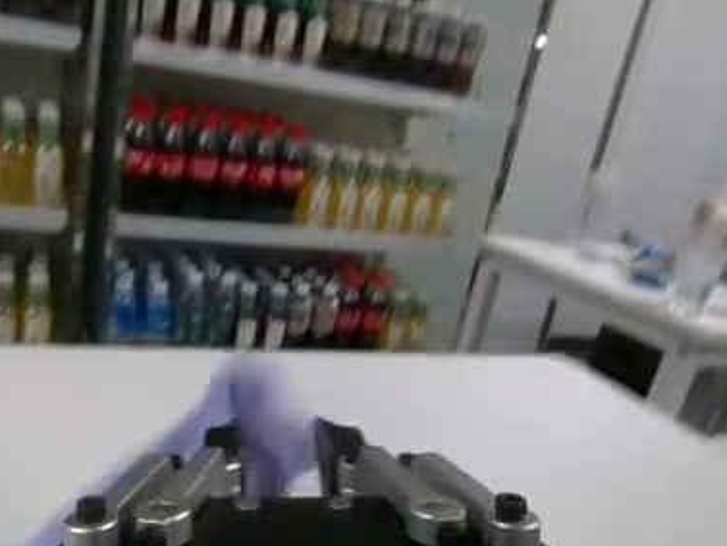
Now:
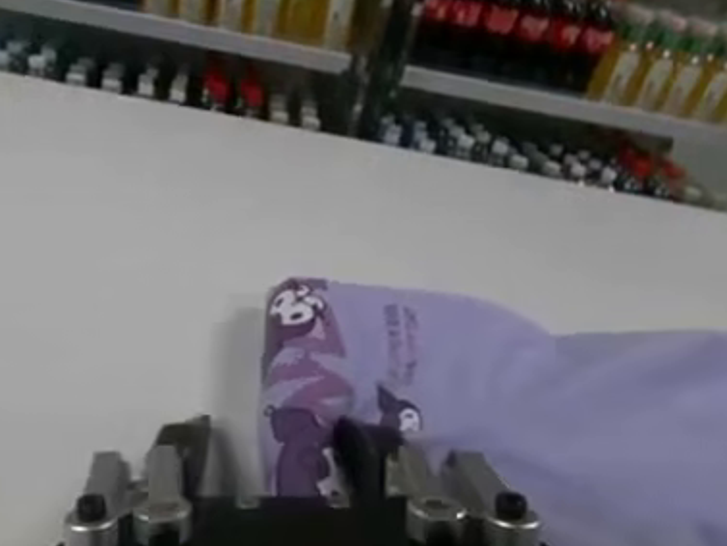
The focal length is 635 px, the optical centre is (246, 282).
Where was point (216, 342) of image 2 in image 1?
out of view
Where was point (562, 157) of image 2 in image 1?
[290, 277]
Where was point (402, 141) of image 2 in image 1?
[136, 285]
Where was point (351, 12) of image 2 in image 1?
[60, 174]
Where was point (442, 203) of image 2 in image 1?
[33, 414]
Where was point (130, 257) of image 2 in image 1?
out of view
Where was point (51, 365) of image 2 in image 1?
out of view
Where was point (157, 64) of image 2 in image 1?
out of view
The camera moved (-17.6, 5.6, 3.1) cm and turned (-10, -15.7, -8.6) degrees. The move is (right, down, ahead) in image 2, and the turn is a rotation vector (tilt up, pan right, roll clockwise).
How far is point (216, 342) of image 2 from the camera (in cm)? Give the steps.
In image 1: out of view, so can't triangulate
Depth ≈ 28.0 cm
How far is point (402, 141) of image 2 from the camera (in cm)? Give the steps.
In image 1: (136, 285)
Lens distortion: small
Without the rotation = (136, 285) rotated by (10, 15.7, 8.6) degrees = (320, 170)
Disparity in x = 320 - 402 = -82 px
Pixels from centre = 320 - 246 = 74 px
Depth = (focal length × move right - pixels from centre × move ahead) / disparity = (635 × (-17.6) - 74 × 3.1) / (-82) = (-11176 - 229.4) / (-82) = -11405.4 / (-82) = 139.1 cm
